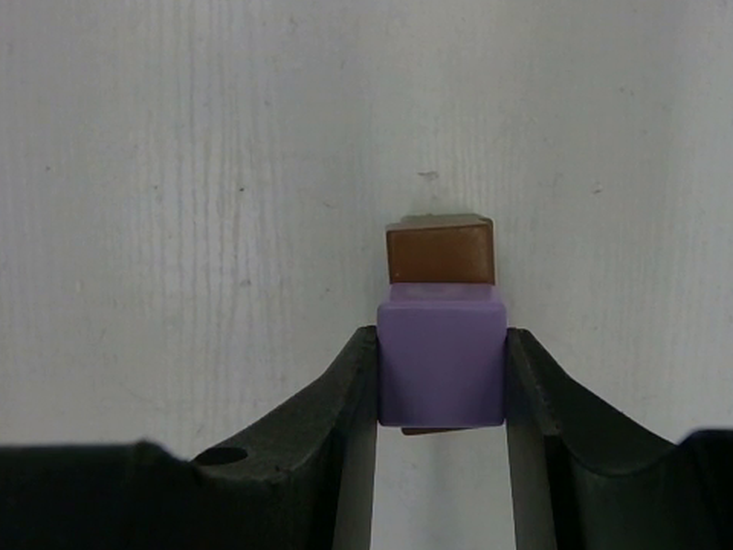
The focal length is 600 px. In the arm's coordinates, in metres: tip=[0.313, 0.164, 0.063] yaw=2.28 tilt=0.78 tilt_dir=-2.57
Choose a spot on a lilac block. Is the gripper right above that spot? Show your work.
Lilac block: at (442, 361)
Spot straight below the gripper: (447, 327)
Error right in the image ≈ -0.003 m
Error up in the image ≈ -0.005 m
Image right, in the arm's axes = (cos(yaw), sin(yaw)) = (cos(2.28), sin(2.28)) = (-0.651, 0.759)
Image up, in the arm's axes = (-sin(yaw), cos(yaw)) = (-0.759, -0.651)
Move = error right × image right + error up × image up = -0.003 × (-0.651, 0.759) + (-0.005) × (-0.759, -0.651) = (0.006, 0.001) m
Target = tip + move = (0.313, 0.164) + (0.006, 0.001) = (0.319, 0.165) m
Distance to move = √(0.006² + 0.001²) = 0.006 m
Lined up (within 0.02 m)? 0.006 < 0.02, so yes
